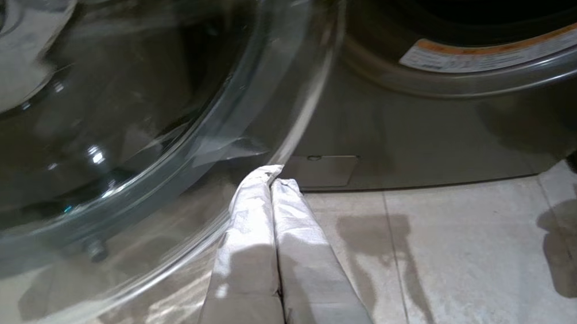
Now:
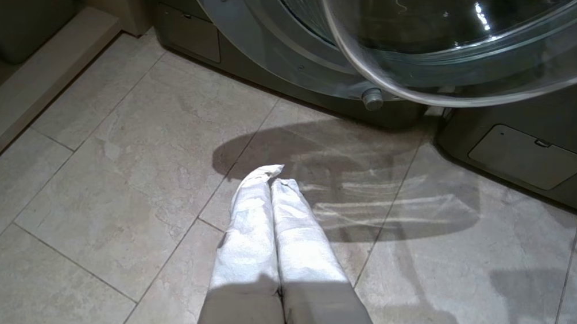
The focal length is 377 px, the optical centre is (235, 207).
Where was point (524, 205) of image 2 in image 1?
[404, 196]
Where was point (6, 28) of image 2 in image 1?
out of view
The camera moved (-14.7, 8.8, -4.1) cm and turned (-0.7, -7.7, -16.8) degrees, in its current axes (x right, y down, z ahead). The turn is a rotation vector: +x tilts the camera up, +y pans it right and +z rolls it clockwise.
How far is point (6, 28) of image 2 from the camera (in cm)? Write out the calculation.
In image 1: out of view, so can't triangulate
Depth by eye ~ 83.2 cm
